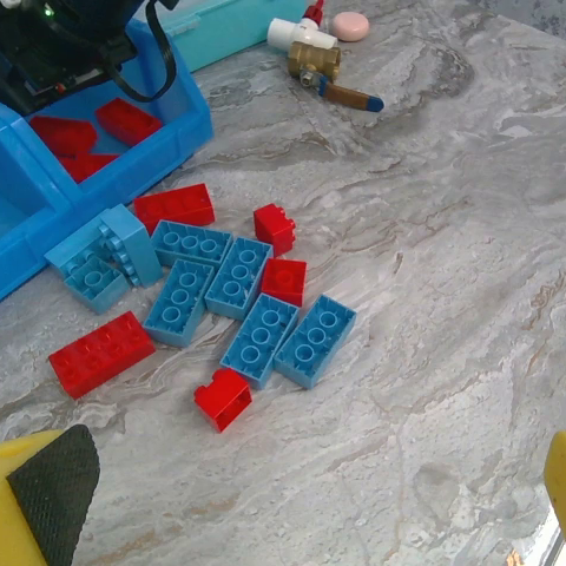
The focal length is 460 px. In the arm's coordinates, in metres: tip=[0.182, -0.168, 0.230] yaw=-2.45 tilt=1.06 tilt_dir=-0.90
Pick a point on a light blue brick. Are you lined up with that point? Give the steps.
Light blue brick: pixel (271, 318)
Going straight down, the gripper lands at: (309, 555)
Error right in the image ≈ -0.028 m
Error up in the image ≈ 0.152 m
Image right, in the arm's axes = (cos(yaw), sin(yaw)) = (cos(-2.45), sin(-2.45)) = (-0.770, -0.638)
Image up, in the arm's axes = (-sin(yaw), cos(yaw)) = (0.638, -0.770)
Move = error right × image right + error up × image up = -0.028 × (-0.770, -0.638) + 0.152 × (0.638, -0.770) = (0.119, -0.099) m
Goal = tip + move = (0.182, -0.168) + (0.119, -0.099) = (0.301, -0.267) m
Length of the move = √(0.119² + (-0.099)²) = 0.155 m
Lined up (within 0.02 m)? 0.155 ≥ 0.02, so no
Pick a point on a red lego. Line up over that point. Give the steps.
Red lego: pixel (111, 348)
Going straight down, the gripper lands at: (309, 555)
Error right in the image ≈ -0.140 m
Error up in the image ≈ 0.125 m
Image right, in the arm's axes = (cos(yaw), sin(yaw)) = (cos(-2.45), sin(-2.45)) = (-0.770, -0.638)
Image up, in the arm's axes = (-sin(yaw), cos(yaw)) = (0.638, -0.770)
Move = error right × image right + error up × image up = -0.140 × (-0.770, -0.638) + 0.125 × (0.638, -0.770) = (0.188, -0.007) m
Goal = tip + move = (0.182, -0.168) + (0.188, -0.007) = (0.370, -0.175) m
Length of the move = √(0.188² + (-0.007)²) = 0.188 m
Lined up already (within 0.02 m)? 0.188 ≥ 0.02, so no
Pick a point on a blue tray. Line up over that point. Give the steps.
Blue tray: pixel (4, 201)
Going straight down, the gripper lands at: (309, 555)
Error right in the image ≈ -0.279 m
Error up in the image ≈ 0.278 m
Image right, in the arm's axes = (cos(yaw), sin(yaw)) = (cos(-2.45), sin(-2.45)) = (-0.770, -0.638)
Image up, in the arm's axes = (-sin(yaw), cos(yaw)) = (0.638, -0.770)
Move = error right × image right + error up × image up = -0.279 × (-0.770, -0.638) + 0.278 × (0.638, -0.770) = (0.392, -0.036) m
Goal = tip + move = (0.182, -0.168) + (0.392, -0.036) = (0.574, -0.204) m
Length of the move = √(0.392² + (-0.036)²) = 0.394 m
Lined up already (within 0.02 m)? 0.394 ≥ 0.02, so no
